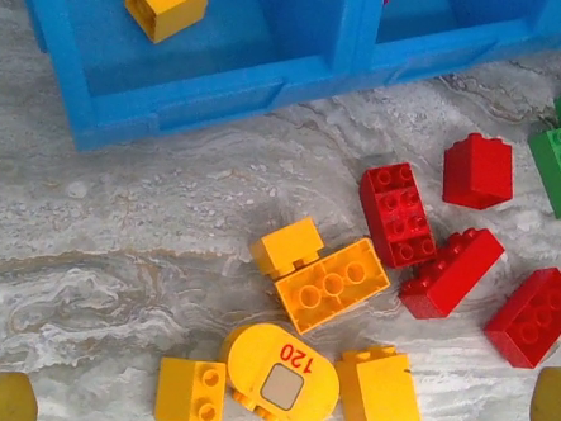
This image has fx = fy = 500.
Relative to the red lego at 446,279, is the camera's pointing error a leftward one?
yes
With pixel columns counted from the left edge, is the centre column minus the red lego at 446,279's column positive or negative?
negative
